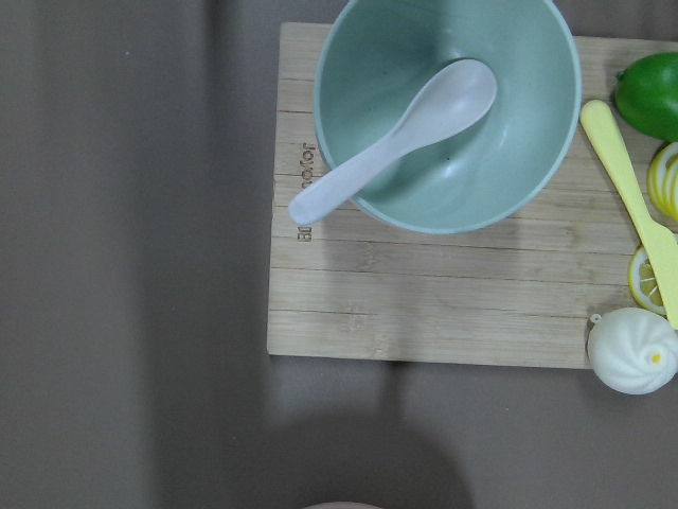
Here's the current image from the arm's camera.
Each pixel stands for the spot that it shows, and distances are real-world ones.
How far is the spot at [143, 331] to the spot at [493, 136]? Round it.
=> roughly 28 centimetres
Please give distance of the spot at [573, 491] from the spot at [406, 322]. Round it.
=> roughly 19 centimetres
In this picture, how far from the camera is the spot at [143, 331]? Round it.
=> roughly 37 centimetres
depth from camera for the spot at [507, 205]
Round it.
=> roughly 26 centimetres
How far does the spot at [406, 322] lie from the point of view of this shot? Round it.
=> roughly 36 centimetres
